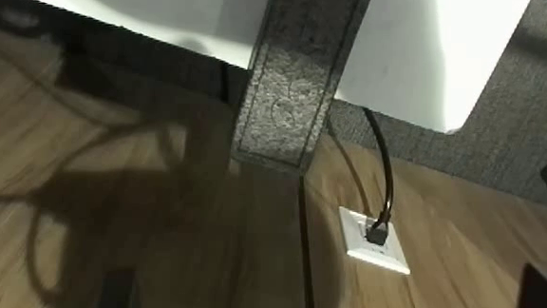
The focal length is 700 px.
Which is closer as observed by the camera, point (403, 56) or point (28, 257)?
point (403, 56)

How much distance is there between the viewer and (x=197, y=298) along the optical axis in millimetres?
671

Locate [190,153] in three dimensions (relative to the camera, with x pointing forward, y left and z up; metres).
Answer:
(1.031, 0.124, 0.000)

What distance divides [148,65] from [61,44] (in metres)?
0.176

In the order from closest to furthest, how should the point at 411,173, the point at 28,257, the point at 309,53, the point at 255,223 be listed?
the point at 309,53 → the point at 28,257 → the point at 255,223 → the point at 411,173

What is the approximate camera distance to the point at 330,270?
0.831 m

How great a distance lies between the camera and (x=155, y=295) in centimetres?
65.1

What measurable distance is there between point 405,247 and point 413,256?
0.074ft

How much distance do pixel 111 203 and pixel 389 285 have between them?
13.67 inches

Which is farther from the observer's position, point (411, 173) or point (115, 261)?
point (411, 173)

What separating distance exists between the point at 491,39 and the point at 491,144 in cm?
105.8

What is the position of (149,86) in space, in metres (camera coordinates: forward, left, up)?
(1.285, 0.229, 0.125)

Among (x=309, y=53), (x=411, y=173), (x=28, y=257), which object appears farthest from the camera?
(x=411, y=173)

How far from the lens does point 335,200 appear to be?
1.059 meters

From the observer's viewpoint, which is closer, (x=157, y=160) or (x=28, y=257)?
(x=28, y=257)

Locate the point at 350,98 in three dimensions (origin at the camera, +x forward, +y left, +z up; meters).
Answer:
(0.424, -0.045, 0.032)

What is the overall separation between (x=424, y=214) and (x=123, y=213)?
0.542 metres

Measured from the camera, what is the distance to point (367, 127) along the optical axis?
1348mm

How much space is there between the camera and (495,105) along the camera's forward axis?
1395 mm

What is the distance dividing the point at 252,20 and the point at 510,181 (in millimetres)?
1144

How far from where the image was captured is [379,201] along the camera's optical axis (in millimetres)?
1106

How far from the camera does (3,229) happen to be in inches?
26.27

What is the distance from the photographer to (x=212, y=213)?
2.841 ft
